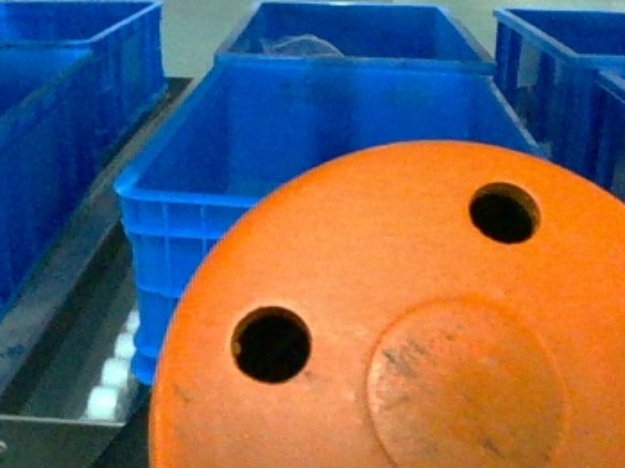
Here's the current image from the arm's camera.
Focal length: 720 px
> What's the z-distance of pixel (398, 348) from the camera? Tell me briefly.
Roughly 0.075 m.
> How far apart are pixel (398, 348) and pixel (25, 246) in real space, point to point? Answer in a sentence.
It's about 0.661 m.
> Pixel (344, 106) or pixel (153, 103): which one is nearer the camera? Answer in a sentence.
That's pixel (344, 106).
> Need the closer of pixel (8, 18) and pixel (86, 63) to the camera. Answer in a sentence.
Pixel (86, 63) is closer to the camera.
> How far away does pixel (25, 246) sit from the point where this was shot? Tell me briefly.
Approximately 0.674 m.
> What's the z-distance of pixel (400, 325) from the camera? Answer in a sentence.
Pixel (400, 325) sits about 0.076 m away.
